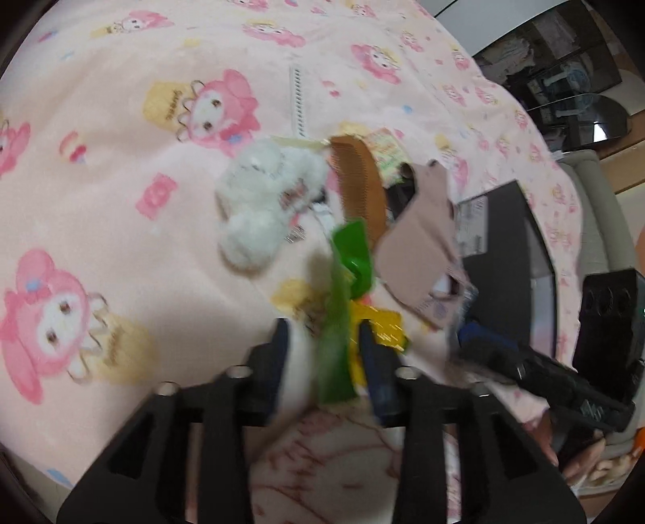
Compute the norm of the vector from the surface at (289, 206) to the surface at (511, 225).
[A] 18.4 inches [B] 10.5 inches
Answer:
B
How much farther than the surface at (289, 206) is the surface at (511, 225) from the camera?
[A] 1.5 inches [B] 3.0 inches
Answer:
B
Which is closer: the surface at (402, 152), the surface at (460, 348)?
[A] the surface at (460, 348) [B] the surface at (402, 152)
Answer:
A
how far is the surface at (355, 61) from the surface at (460, 348) in real life
[A] 8.1 inches [B] 29.2 inches [C] 55.5 inches [D] 15.4 inches
Answer:
D
What distance separates the surface at (402, 152) from the surface at (454, 309)?
[A] 78.8 inches [B] 36.1 inches [C] 16.5 inches [D] 7.6 inches
Answer:
D
